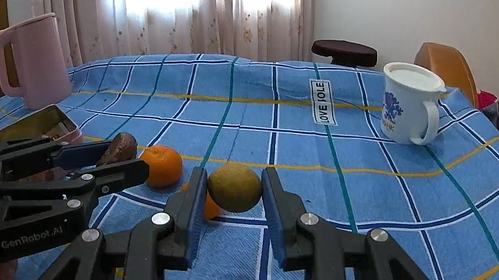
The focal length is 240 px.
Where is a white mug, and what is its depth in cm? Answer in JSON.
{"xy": [410, 112], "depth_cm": 24.8}
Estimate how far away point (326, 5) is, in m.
2.17
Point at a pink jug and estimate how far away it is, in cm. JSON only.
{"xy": [44, 81], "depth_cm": 41.6}
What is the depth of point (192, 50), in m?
1.46
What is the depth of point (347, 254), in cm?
6.2
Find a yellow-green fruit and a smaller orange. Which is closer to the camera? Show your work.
Yellow-green fruit: at (234, 187), depth ≈ 11.1 cm
Smaller orange: at (164, 161), depth ≈ 22.0 cm
Comparison: 11.1 < 22.0
Closer to the camera: yellow-green fruit
